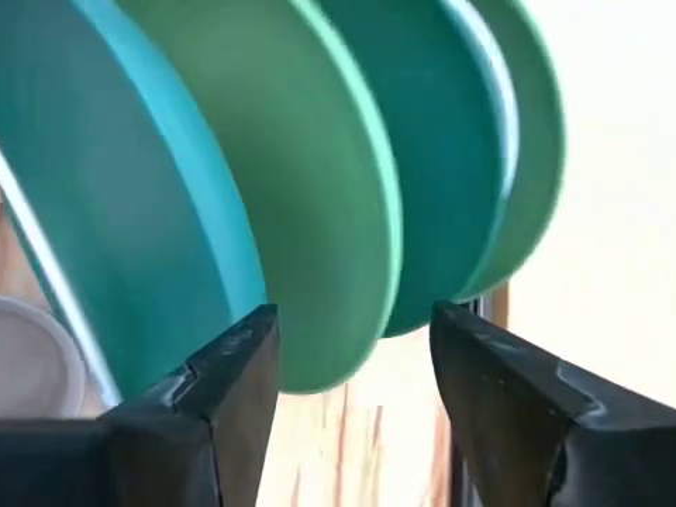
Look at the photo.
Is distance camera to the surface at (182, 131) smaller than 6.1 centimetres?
No
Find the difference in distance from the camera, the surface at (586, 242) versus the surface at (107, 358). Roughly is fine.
53 centimetres
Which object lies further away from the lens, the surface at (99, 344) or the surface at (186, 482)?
The surface at (99, 344)
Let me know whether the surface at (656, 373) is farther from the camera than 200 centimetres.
No
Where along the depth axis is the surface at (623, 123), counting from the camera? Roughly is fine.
82 centimetres
